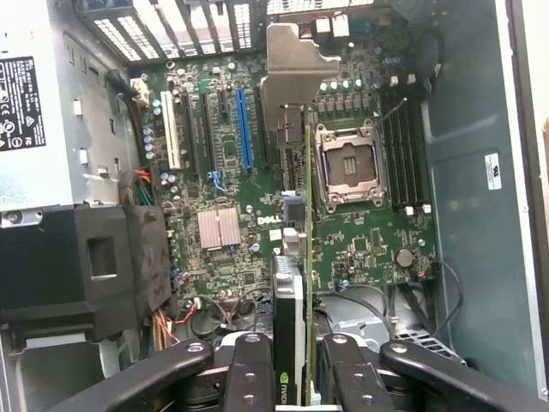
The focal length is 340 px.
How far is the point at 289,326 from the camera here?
0.404ft

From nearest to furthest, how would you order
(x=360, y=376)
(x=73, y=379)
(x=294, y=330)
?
(x=360, y=376), (x=294, y=330), (x=73, y=379)

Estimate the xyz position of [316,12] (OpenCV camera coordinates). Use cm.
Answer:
(4.5, -20.8, 35.3)

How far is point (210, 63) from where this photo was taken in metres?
0.386

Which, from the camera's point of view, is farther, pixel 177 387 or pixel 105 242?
pixel 105 242

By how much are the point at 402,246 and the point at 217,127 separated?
256 mm

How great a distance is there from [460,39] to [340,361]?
330 mm

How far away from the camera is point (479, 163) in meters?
0.302

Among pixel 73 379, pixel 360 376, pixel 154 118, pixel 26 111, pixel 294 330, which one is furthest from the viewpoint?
pixel 154 118

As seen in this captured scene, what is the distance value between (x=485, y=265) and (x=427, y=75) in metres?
0.210

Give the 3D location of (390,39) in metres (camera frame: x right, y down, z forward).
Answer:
(0.136, -0.198, 0.391)

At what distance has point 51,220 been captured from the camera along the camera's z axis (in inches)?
9.36

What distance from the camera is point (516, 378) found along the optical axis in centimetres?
28.0

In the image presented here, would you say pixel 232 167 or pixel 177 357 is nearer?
pixel 177 357

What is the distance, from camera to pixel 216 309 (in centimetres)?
38.8

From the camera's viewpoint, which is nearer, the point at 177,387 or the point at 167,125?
the point at 177,387

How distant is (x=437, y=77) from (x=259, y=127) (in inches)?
7.79

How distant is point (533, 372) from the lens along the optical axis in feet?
0.841

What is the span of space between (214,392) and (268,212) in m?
0.300

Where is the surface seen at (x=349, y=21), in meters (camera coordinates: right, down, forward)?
(0.084, -0.210, 0.373)

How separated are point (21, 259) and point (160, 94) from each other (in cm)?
22.8

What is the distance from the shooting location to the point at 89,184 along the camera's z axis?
268mm

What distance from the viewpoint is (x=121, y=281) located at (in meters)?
0.263
